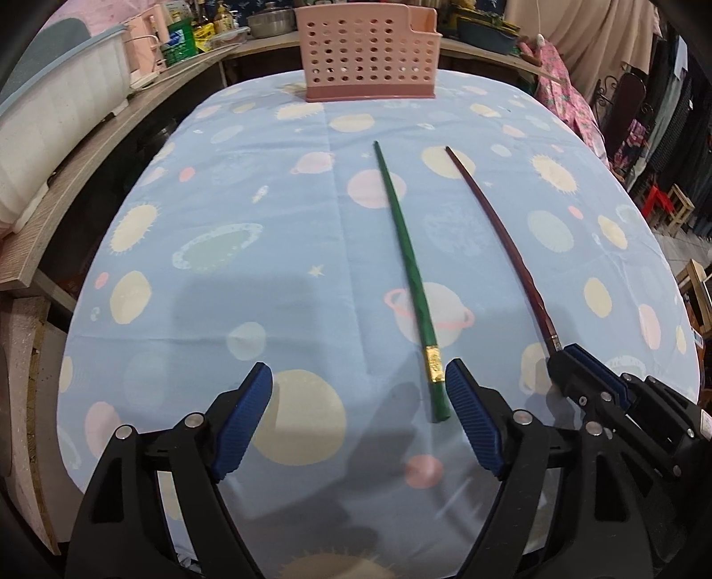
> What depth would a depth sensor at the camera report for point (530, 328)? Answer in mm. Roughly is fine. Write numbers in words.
One hundred forty-six millimetres.
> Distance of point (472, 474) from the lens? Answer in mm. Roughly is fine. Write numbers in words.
One hundred seven millimetres.
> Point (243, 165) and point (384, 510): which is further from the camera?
Point (243, 165).
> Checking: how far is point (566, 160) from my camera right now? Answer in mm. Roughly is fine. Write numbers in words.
Two hundred forty-nine millimetres.
